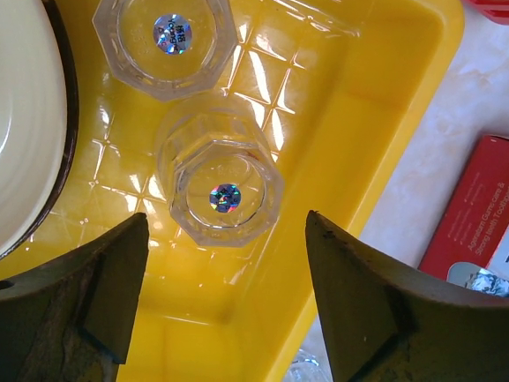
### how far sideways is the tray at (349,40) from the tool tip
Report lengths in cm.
Right by 6.8 centimeters.

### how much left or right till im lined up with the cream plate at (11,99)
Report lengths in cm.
Left by 9.9 centimeters.

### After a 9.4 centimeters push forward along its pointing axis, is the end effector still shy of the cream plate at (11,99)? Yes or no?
No.

